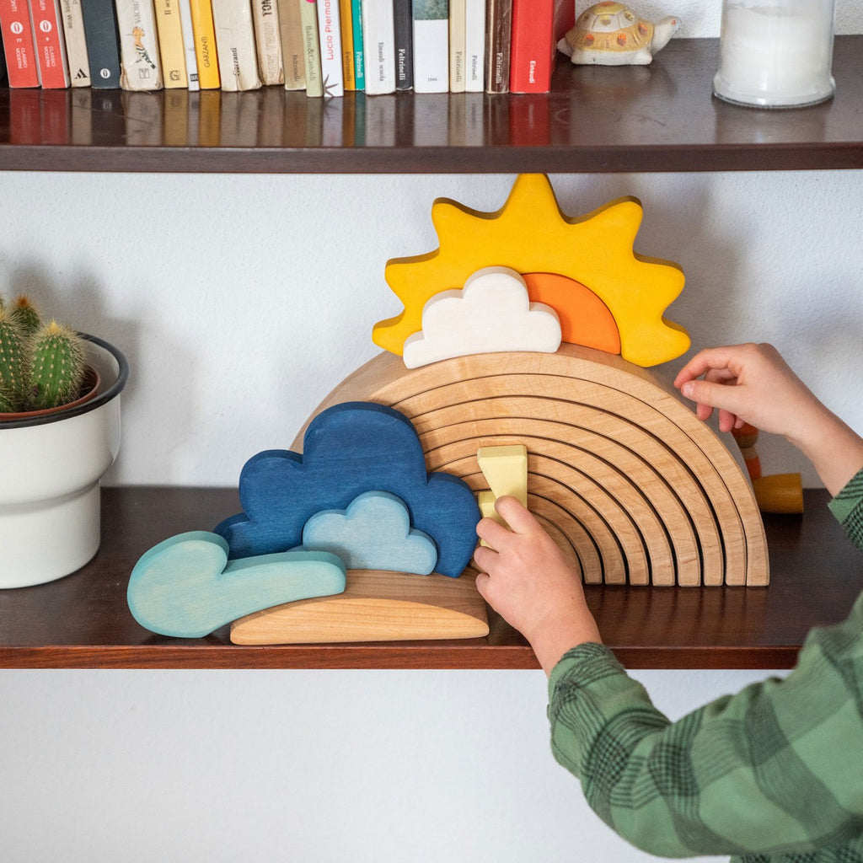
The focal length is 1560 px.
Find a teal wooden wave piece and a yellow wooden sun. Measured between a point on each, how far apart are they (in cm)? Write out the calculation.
Teal wooden wave piece: pixel (220, 584), depth ≈ 121.3 cm
Yellow wooden sun: pixel (545, 254), depth ≈ 118.2 cm
Offset in the image plane ≈ 35.7 cm
Depth offset = 121.3 - 118.2 = 3.1 cm
Straight-line distance = √(offset in the image plane² + depth offset²) = √(35.7² + 3.1²) = 35.8 cm
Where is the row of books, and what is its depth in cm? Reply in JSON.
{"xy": [276, 121], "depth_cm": 113.4}
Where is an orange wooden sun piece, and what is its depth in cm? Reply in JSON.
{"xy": [576, 311], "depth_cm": 119.9}
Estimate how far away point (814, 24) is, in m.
1.116
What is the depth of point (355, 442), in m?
1.200
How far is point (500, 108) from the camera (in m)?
1.156
